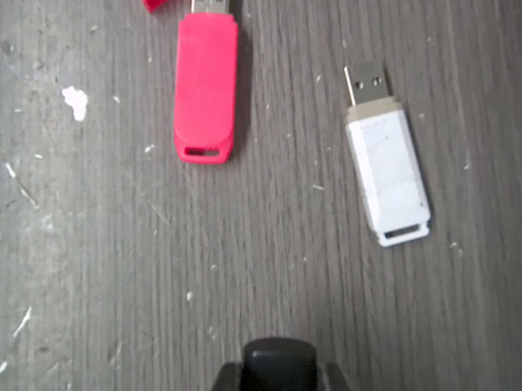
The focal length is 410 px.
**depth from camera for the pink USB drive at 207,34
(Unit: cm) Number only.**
12.6

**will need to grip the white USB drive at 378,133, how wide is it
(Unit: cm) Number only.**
1.9

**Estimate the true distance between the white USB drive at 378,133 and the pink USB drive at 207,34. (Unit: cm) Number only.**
6.0

